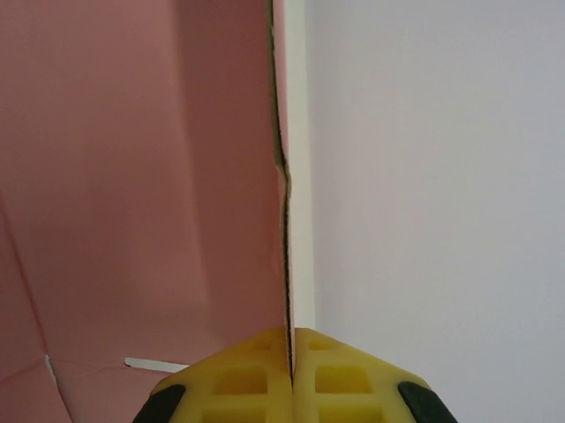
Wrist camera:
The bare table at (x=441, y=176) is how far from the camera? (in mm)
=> Looks like 424 millimeters.
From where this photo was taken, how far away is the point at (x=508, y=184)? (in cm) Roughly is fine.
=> Estimated at 40 centimeters.
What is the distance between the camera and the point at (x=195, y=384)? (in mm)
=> 65 millimeters, roughly.
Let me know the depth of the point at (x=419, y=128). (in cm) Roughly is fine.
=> 42 centimeters from the camera.
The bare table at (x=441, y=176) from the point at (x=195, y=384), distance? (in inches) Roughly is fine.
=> Close to 17 inches.
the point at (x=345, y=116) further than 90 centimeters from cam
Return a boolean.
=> False
